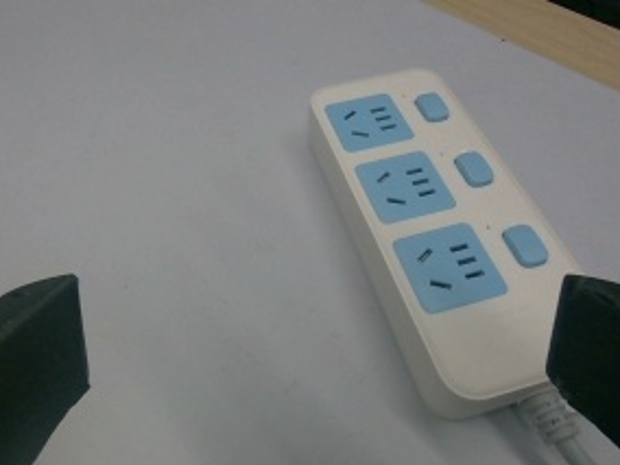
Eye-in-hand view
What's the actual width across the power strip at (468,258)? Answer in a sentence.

To fit around the power strip at (468,258), the fingers should spread 7.3 centimetres.

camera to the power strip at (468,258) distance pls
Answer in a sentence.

The depth at the power strip at (468,258) is 18.3 centimetres.

